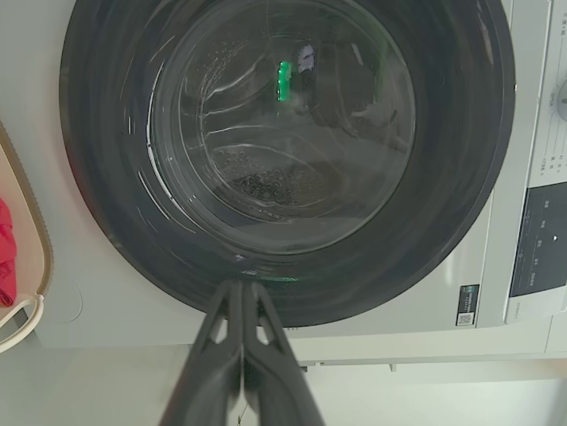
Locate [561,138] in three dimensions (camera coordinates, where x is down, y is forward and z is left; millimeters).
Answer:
(-76, 435, -289)

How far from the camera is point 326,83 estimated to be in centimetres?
46.9

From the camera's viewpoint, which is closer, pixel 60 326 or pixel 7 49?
pixel 7 49

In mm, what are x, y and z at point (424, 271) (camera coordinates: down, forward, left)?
(68, 459, -162)

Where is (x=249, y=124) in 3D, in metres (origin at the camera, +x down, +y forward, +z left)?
(-0.108, 0.492, 0.043)

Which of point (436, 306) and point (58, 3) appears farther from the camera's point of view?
point (436, 306)

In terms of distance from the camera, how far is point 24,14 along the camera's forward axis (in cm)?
41.0

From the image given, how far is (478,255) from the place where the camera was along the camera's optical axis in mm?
482

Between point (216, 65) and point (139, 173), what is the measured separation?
0.153 metres

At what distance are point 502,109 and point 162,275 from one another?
0.401 meters

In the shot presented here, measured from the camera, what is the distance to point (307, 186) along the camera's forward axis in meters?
0.497

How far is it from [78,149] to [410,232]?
38.0 cm

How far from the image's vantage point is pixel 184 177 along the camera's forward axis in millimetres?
498

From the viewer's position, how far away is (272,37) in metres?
0.460

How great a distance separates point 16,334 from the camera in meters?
0.399

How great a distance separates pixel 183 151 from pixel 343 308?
0.922 feet

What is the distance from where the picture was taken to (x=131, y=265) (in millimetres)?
461

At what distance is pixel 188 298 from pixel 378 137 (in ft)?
0.983

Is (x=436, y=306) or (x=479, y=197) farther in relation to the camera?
(x=436, y=306)

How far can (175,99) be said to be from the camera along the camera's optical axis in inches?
18.37

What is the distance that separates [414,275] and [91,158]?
1.278ft
